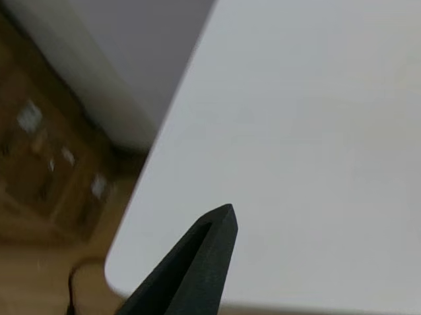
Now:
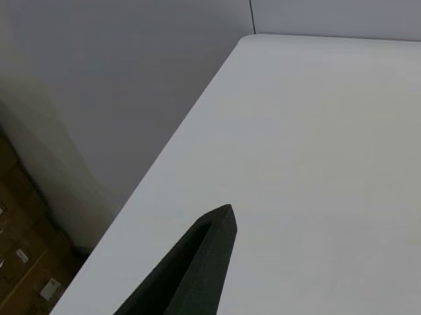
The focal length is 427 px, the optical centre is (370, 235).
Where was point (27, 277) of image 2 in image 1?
[77, 176]
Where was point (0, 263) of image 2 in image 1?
[51, 164]
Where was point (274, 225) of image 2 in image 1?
[304, 142]
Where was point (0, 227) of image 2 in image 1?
[43, 129]
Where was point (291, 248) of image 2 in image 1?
[322, 166]
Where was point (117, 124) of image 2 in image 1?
[135, 18]
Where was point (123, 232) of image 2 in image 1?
[165, 153]
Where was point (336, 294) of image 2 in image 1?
[365, 211]
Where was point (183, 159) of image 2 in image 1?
[210, 73]
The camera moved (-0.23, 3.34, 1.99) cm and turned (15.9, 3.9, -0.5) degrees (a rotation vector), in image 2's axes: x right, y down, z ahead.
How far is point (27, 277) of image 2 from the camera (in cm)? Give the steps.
Match in image 1: (77, 176)
Lens distortion: too large to triangulate
Depth ≈ 100.1 cm
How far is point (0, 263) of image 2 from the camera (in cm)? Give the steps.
Match in image 1: (51, 164)
Lens distortion: too large to triangulate
Depth ≈ 92.1 cm
